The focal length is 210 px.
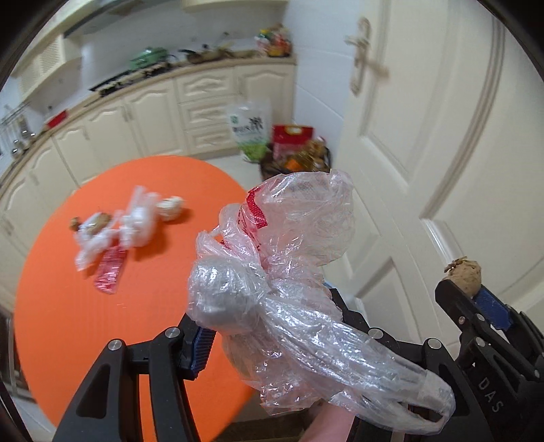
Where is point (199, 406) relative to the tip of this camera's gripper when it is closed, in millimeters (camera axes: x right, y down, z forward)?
(-70, 125, 16)

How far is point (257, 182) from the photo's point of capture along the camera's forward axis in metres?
1.456

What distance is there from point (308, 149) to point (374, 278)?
77.7 centimetres

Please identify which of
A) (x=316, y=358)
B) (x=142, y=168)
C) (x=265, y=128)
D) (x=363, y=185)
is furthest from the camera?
(x=265, y=128)

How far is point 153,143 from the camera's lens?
4.562 ft

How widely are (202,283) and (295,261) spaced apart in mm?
48

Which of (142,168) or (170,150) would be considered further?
(170,150)

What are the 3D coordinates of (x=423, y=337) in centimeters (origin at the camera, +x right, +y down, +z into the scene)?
(34.6, 22.4, 35.6)

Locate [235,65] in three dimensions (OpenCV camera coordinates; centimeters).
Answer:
(-25.5, -118.6, 107.3)

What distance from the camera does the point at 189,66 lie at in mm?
1078

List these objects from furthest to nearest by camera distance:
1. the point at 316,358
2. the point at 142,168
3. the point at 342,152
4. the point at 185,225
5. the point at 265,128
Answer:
the point at 265,128 → the point at 342,152 → the point at 142,168 → the point at 185,225 → the point at 316,358

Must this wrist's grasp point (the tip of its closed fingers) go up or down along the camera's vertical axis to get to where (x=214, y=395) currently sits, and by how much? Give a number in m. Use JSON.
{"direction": "down", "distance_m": 0.113}

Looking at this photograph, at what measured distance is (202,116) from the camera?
1.331 meters

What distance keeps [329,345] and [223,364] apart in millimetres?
153

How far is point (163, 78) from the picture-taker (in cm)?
100.8

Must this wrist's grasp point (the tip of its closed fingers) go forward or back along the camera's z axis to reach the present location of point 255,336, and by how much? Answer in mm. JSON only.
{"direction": "back", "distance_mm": 45}

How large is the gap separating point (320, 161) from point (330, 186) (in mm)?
1035

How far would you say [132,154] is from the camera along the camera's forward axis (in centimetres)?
139.7

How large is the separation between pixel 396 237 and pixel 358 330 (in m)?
0.477

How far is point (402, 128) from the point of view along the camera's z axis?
14.21 inches

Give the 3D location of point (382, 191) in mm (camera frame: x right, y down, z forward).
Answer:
(287, -125, 494)

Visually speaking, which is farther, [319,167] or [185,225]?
[319,167]

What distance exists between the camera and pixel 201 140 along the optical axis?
1.494m

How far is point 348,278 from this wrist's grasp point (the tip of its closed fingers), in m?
0.725

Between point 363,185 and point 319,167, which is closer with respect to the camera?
point 363,185

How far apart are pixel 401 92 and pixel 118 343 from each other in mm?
565

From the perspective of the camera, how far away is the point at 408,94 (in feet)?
0.983
